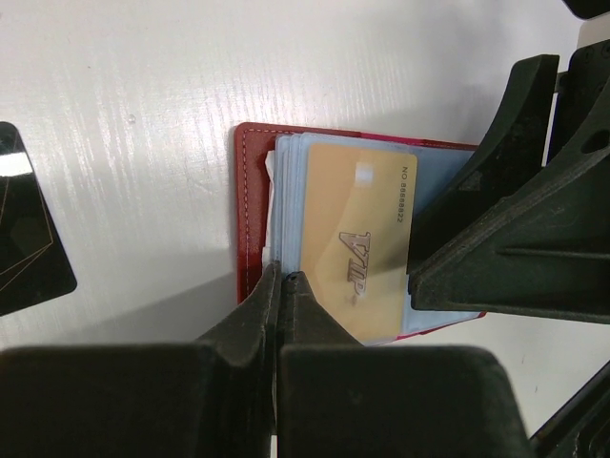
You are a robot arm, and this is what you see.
**Question:** Measured horizontally, which side edge of the photo is a longer distance from the black card at (36,276): left or right?
**Answer:** Right.

**Question:** If a robot asked for the rightmost of the gold-orange credit card at (360,188) and the black card at (36,276) picked the gold-orange credit card at (360,188), did it make a mistake?
**Answer:** No.

